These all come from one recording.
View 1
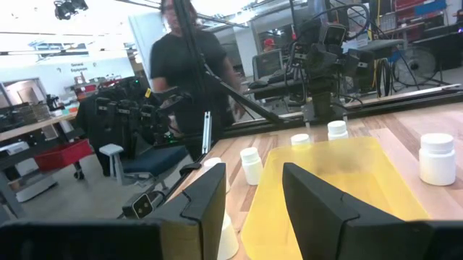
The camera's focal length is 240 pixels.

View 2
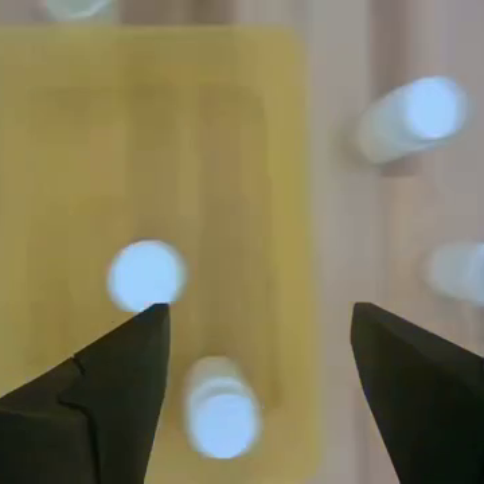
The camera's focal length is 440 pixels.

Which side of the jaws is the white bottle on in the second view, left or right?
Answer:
right
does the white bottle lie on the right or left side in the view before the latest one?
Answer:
right
